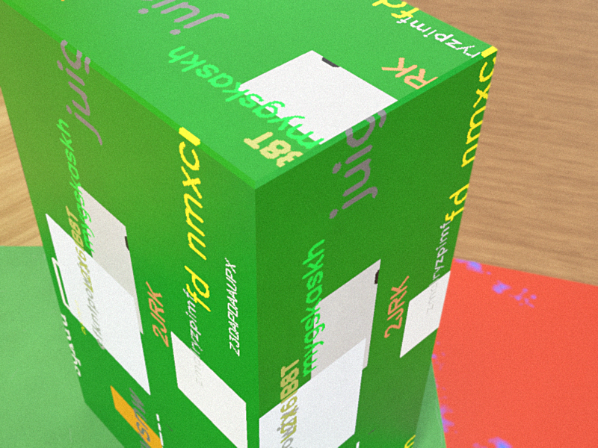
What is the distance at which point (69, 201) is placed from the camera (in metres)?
0.21

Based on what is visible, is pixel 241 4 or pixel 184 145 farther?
pixel 241 4

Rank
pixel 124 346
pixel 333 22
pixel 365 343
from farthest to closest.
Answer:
pixel 124 346 → pixel 365 343 → pixel 333 22

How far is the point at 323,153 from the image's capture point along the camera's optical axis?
14.4 centimetres

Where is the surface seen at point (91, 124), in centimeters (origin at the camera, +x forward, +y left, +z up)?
(17.4, 4.3, 2.1)

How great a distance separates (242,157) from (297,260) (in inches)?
1.04

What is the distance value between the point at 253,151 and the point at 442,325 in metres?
0.53

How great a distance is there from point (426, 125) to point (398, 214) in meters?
0.02

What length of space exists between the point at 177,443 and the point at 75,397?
81 millimetres

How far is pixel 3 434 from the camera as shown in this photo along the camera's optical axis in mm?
290

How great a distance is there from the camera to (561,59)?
225.3 cm

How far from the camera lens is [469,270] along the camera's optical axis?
691 mm

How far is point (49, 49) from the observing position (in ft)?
0.57

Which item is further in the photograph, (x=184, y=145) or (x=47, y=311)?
(x=47, y=311)

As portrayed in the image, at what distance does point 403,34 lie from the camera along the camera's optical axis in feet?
0.56

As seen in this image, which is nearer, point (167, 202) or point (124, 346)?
point (167, 202)

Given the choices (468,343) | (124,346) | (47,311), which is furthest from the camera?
(468,343)

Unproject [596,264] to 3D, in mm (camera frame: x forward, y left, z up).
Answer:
(1689, -605, -83)

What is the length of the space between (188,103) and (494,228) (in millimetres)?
1666

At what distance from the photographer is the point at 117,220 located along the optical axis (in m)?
0.19

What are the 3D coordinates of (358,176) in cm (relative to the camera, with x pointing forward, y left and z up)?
(15.7, -1.1, 0.9)

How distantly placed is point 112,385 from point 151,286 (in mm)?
80

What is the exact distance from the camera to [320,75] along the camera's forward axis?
159 mm
